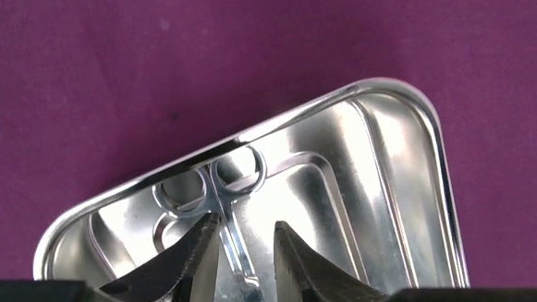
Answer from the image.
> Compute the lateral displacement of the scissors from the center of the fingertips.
left by 1.3 cm
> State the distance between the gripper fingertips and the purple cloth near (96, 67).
9.0 cm
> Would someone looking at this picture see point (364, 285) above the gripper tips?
no
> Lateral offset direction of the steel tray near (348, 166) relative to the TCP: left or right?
right
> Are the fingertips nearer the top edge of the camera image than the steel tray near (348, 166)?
no
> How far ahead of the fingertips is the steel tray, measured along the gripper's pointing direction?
4.2 cm
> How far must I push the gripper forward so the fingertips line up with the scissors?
2.3 cm
